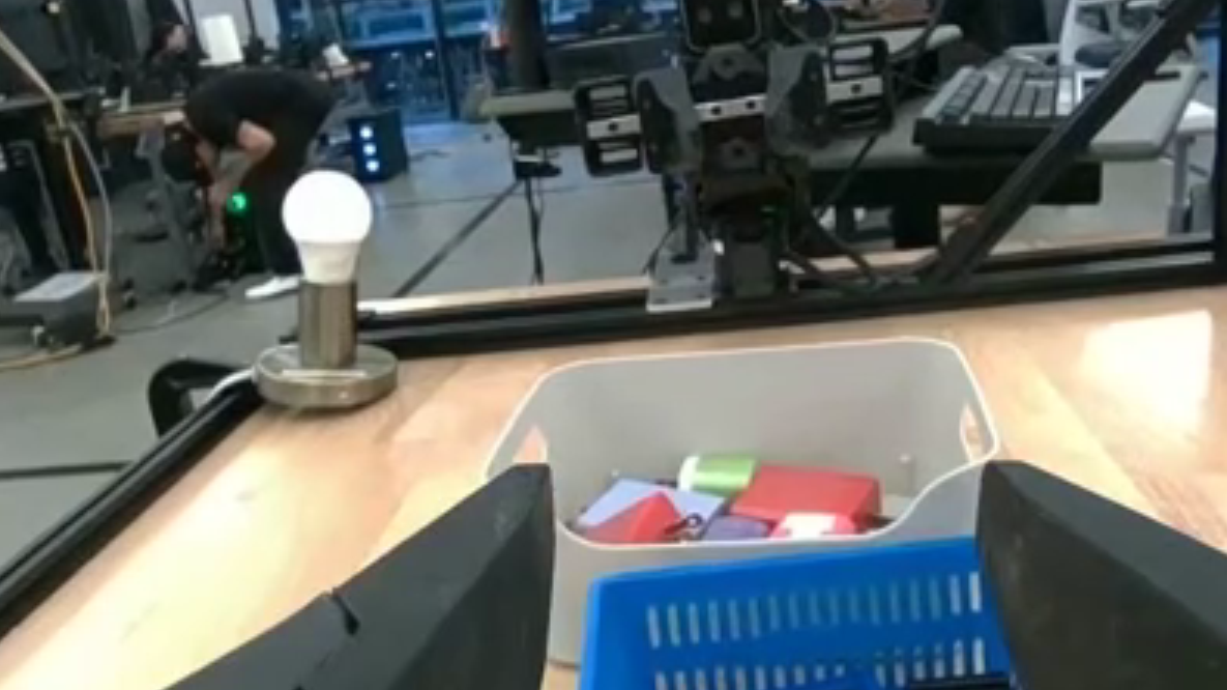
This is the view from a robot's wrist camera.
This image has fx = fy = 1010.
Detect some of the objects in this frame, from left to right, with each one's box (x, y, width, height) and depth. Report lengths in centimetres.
- light bulb lamp: [255, 171, 143, 239]; 67.3 cm
- white plastic bin: [485, 339, 512, 326]; 47.7 cm
- red block: [584, 491, 99, 53]; 41.2 cm
- green roll: [677, 454, 81, 43]; 47.4 cm
- red block: [727, 463, 155, 62]; 44.8 cm
- black keyboard: [913, 59, 168, 93]; 99.7 cm

